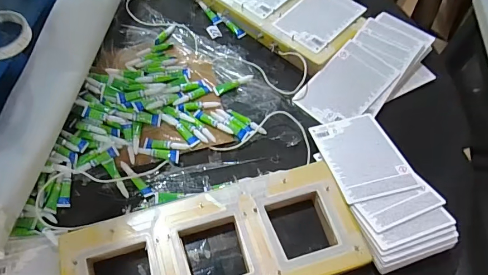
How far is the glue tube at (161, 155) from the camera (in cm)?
60.0
